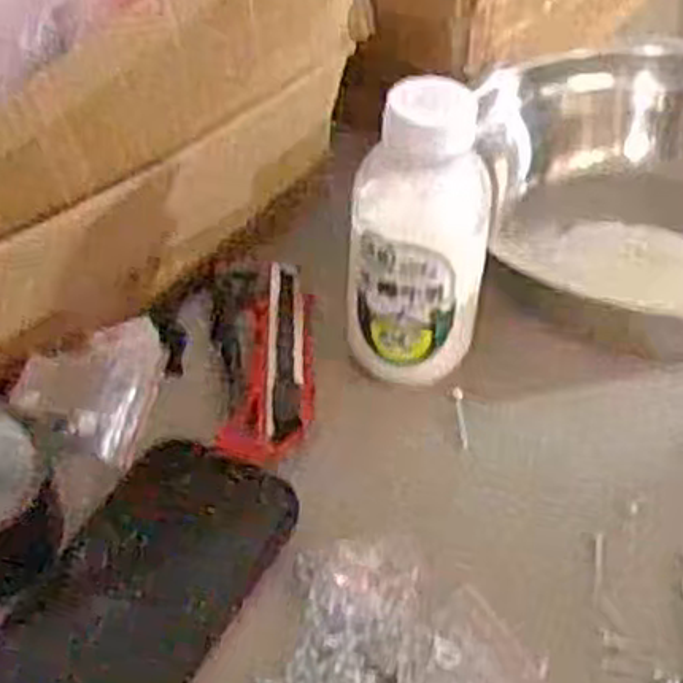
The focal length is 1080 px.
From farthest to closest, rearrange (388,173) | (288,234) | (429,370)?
(288,234) > (429,370) > (388,173)

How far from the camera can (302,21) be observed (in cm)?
55.5

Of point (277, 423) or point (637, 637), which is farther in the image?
point (277, 423)

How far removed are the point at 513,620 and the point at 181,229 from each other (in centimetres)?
25.8

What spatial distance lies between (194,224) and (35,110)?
134mm

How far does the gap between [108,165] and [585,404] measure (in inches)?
10.98

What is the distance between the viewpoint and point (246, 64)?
1.763 ft

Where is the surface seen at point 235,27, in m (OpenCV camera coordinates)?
(-0.051, -0.151, 0.517)

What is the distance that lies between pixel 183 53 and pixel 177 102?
0.97 inches

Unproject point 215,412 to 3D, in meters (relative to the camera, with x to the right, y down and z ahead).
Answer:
(-0.065, 0.036, 0.552)

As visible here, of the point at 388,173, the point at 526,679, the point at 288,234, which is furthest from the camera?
the point at 288,234

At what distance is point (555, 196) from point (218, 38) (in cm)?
24.5

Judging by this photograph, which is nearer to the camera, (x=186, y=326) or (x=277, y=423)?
(x=277, y=423)

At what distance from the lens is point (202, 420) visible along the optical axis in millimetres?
545

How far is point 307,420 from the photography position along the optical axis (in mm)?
547

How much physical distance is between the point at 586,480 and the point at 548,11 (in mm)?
350

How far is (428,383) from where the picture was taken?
0.57 metres

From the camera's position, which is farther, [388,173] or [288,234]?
[288,234]

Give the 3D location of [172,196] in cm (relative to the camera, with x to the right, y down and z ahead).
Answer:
(-8.6, -7.4, 54.6)

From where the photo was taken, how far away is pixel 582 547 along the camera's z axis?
19.77 inches

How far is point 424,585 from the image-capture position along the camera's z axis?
47.1 centimetres

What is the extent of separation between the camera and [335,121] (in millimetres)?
656

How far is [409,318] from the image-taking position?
530 millimetres
